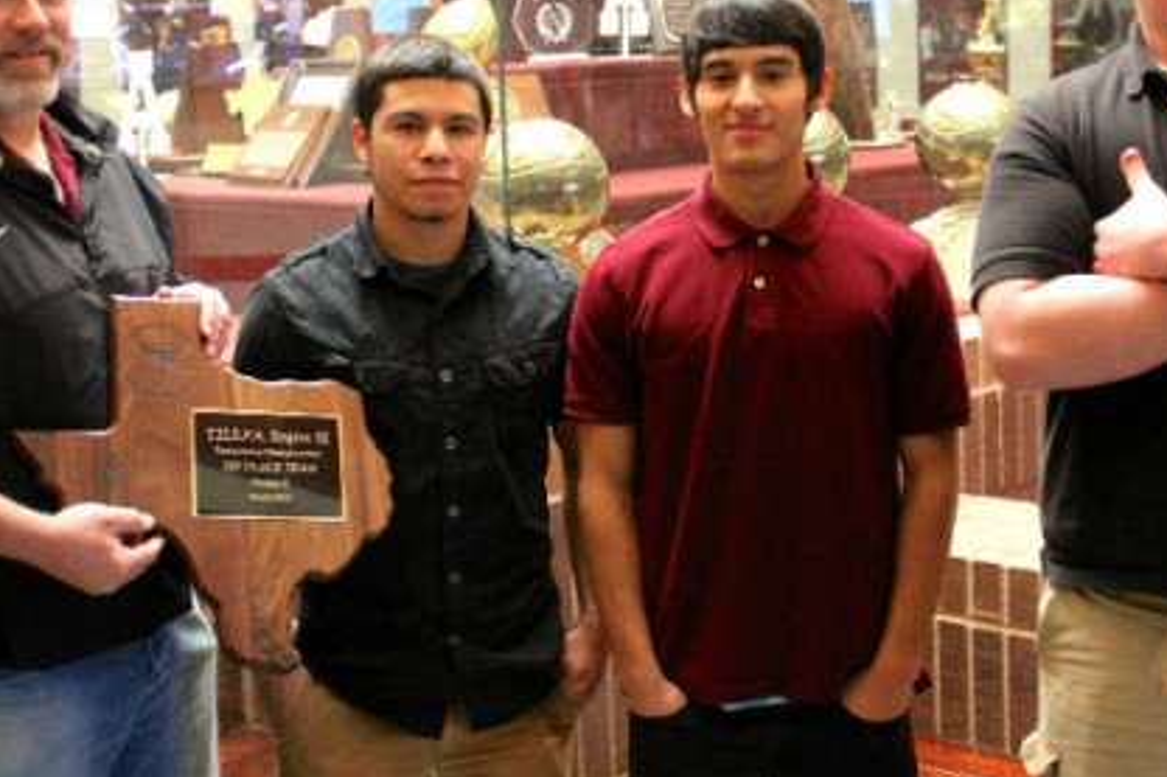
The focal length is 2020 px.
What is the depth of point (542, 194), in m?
3.363
